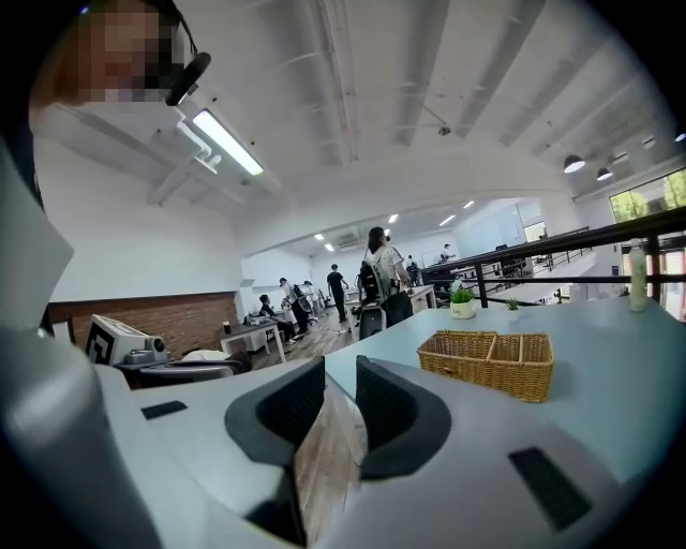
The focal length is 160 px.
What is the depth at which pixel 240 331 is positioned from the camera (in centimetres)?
188.7

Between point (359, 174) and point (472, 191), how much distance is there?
2346mm

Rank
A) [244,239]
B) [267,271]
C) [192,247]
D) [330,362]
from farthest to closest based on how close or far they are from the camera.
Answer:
[267,271] → [244,239] → [192,247] → [330,362]

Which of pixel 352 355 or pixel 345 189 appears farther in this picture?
pixel 345 189

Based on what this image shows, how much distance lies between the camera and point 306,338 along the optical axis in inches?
142.65

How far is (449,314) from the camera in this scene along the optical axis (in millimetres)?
785

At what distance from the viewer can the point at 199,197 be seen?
2.154 meters

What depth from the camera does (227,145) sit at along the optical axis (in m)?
1.261

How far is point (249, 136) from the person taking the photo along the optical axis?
1.672 m

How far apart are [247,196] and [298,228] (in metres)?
1.382

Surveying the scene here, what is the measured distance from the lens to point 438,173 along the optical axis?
2.636 meters

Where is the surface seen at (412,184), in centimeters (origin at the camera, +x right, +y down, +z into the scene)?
(132.2, -175.6, 271.0)

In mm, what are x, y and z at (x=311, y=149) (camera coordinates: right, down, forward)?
(-535, -2176, 2323)

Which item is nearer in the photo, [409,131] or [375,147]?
[409,131]

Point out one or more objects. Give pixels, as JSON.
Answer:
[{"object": "basket", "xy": [488, 364]}]

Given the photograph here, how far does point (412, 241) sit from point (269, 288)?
4627mm

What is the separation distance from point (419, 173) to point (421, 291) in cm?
239.2

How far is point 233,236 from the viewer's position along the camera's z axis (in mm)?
3094
